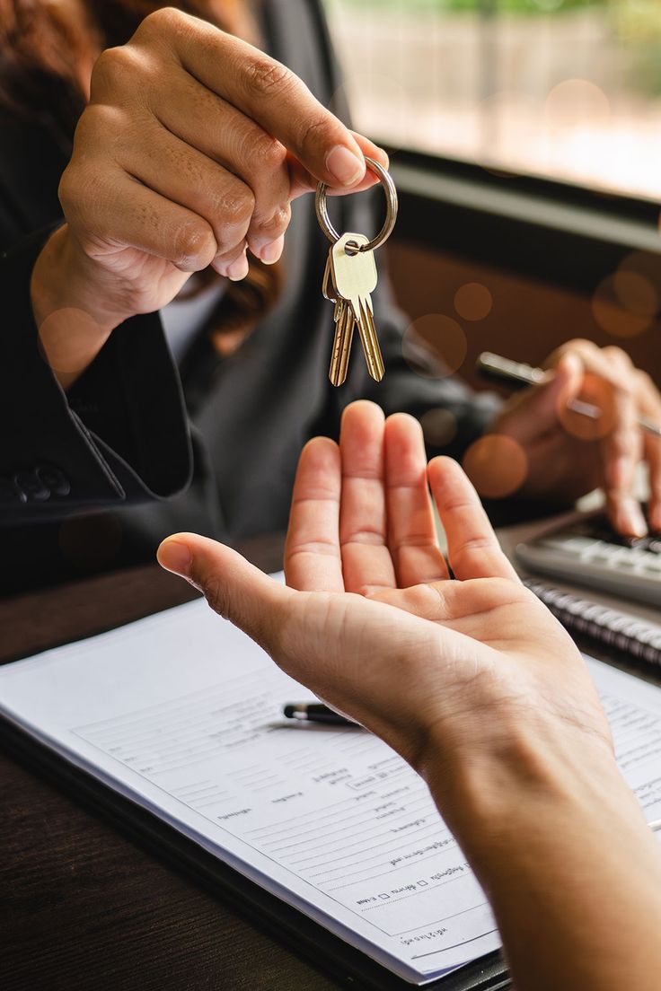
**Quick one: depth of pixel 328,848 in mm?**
551 millimeters

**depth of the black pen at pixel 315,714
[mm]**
629 millimeters

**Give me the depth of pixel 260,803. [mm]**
575 millimeters

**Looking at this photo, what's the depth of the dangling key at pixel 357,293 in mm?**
561 millimeters

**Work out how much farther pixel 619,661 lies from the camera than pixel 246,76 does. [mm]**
155 millimeters

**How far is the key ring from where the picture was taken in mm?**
532 millimeters

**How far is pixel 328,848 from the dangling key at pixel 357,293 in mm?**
207 millimeters

